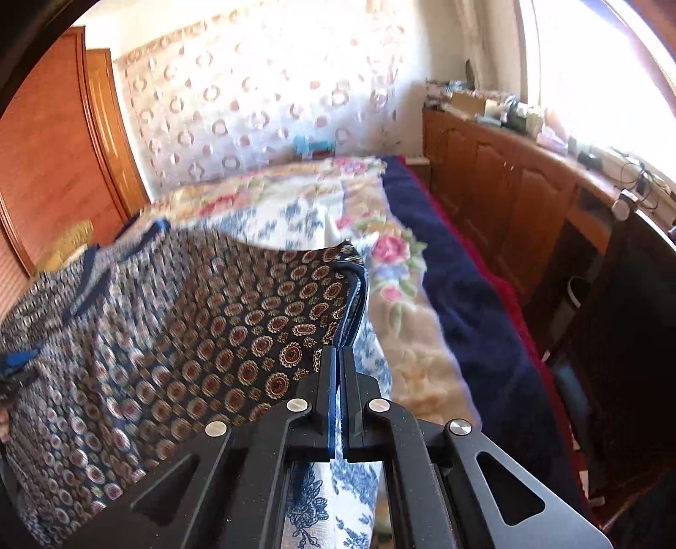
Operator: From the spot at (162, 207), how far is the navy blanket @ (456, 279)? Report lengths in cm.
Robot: 137.9 cm
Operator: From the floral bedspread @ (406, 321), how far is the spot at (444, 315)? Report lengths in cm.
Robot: 8.5 cm
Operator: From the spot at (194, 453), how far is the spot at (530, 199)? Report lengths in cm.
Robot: 123.9 cm
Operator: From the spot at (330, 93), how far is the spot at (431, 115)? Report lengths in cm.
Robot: 72.3 cm
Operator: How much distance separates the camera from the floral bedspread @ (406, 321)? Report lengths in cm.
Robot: 51.8 cm
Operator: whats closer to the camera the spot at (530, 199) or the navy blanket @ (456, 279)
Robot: the navy blanket @ (456, 279)
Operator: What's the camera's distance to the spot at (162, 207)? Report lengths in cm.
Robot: 113.4 cm
